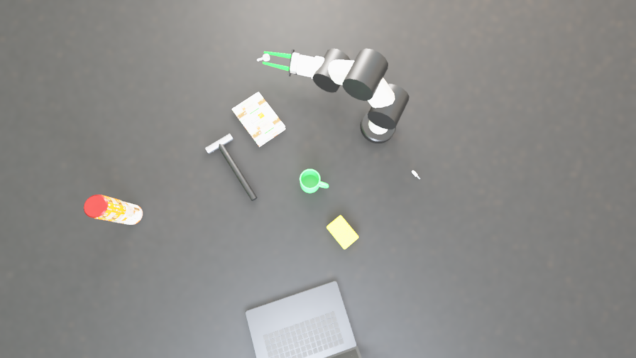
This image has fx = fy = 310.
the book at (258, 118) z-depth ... 127cm
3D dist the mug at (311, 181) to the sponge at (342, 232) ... 23cm
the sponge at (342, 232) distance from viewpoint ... 117cm
